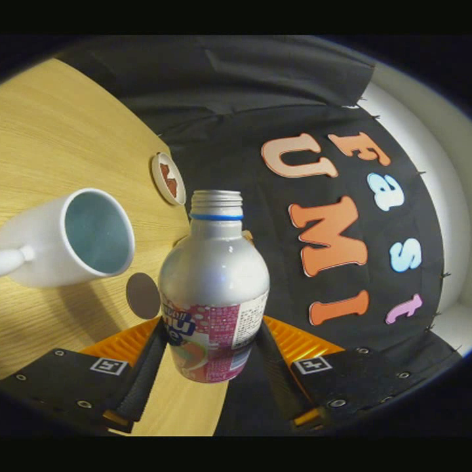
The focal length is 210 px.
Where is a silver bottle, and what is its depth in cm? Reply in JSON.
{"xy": [213, 274], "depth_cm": 10.1}
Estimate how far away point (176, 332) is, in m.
0.116
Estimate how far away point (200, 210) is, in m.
0.108
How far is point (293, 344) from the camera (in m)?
0.098
